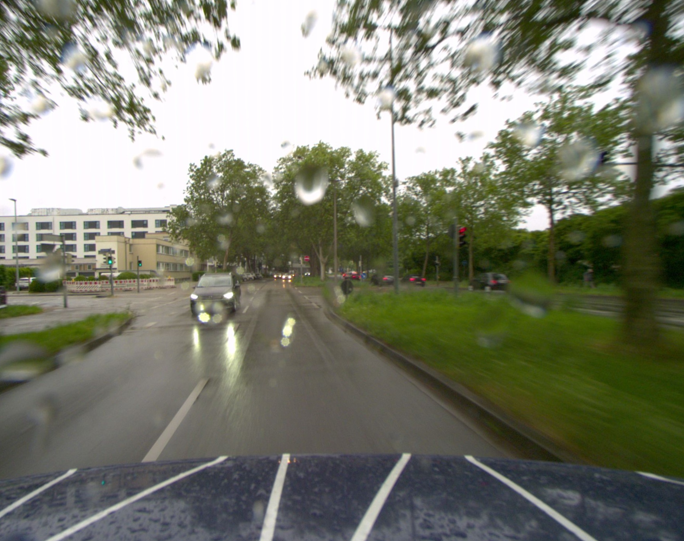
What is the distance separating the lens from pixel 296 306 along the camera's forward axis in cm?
1837

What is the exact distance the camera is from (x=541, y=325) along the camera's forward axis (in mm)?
10226

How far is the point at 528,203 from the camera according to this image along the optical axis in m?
30.8

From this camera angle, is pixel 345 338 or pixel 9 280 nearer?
pixel 345 338

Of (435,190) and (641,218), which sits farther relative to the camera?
(435,190)

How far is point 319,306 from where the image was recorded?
59.2 feet

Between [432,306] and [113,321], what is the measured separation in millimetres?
11205

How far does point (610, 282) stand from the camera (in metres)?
30.4

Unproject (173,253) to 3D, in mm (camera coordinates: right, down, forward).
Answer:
(-30138, -3018, 59129)

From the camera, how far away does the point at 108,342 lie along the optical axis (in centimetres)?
854

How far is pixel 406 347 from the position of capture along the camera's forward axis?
6.86 m

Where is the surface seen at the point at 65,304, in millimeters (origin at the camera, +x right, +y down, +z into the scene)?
(-17147, 2057, 19499)

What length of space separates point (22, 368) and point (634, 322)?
9.45 metres

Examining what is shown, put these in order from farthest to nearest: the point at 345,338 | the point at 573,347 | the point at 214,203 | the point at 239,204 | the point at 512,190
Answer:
1. the point at 239,204
2. the point at 214,203
3. the point at 512,190
4. the point at 345,338
5. the point at 573,347

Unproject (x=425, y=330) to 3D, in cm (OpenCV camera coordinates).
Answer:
(183, 140, 869)

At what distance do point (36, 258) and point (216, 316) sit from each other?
83.4m

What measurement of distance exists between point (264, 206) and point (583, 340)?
41.2 m

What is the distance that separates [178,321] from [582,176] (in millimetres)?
25707

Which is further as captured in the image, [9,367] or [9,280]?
[9,280]

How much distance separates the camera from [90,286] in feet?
99.4

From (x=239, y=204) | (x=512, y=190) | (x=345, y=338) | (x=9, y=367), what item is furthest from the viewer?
(x=239, y=204)

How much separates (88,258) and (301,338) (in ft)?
265

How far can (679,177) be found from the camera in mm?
19821
